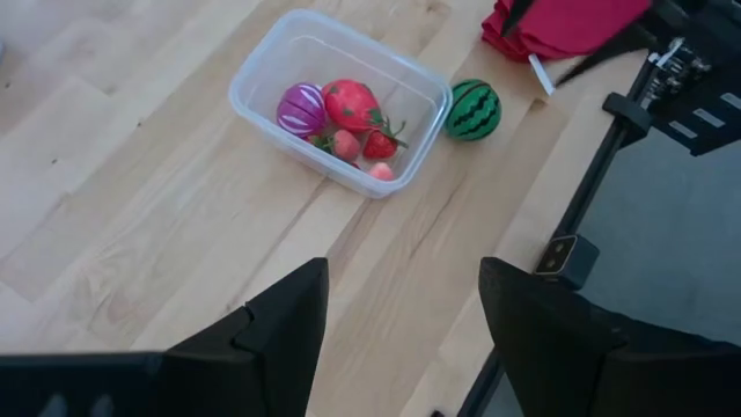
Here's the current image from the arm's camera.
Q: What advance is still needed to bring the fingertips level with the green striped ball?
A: 27.7 cm
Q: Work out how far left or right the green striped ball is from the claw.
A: 8.5 cm right
